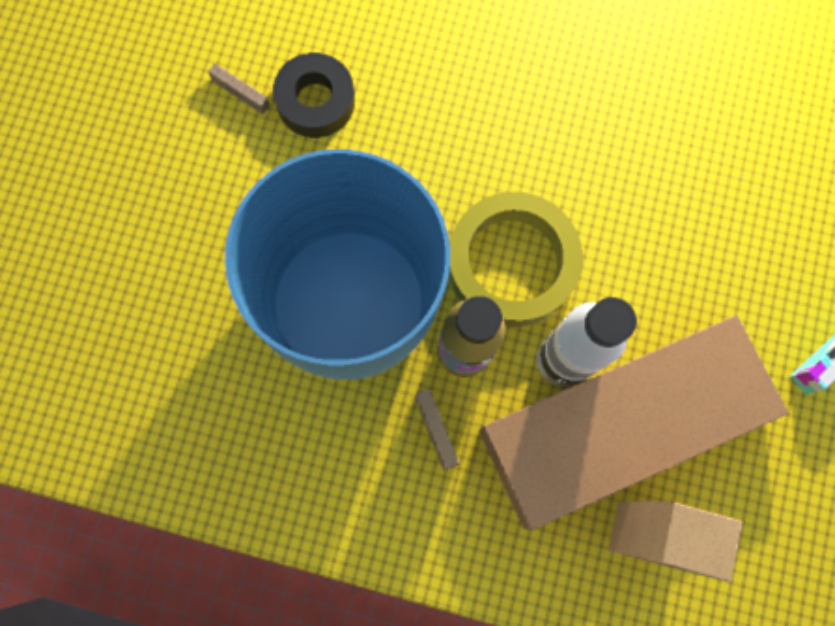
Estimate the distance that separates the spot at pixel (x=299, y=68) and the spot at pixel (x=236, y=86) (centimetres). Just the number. 5.6
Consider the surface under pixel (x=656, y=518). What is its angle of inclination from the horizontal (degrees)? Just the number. 90
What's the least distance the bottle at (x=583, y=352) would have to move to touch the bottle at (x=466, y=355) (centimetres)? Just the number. 3.7
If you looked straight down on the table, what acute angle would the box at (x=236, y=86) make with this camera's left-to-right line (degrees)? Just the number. 34
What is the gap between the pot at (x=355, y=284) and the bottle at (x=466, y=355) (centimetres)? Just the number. 0.7
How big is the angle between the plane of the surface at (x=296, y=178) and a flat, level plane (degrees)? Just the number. 89
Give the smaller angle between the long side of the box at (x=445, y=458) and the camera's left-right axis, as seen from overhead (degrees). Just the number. 68
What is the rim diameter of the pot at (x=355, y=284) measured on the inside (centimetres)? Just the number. 14.1
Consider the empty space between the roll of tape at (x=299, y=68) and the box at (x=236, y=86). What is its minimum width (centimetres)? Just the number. 0.5
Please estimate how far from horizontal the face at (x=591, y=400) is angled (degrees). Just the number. 0
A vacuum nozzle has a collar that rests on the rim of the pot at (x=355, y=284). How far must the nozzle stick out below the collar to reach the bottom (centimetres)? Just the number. 12.1
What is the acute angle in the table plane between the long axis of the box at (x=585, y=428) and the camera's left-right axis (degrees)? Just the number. 24
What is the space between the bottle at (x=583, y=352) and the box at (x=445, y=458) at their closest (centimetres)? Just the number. 9.1
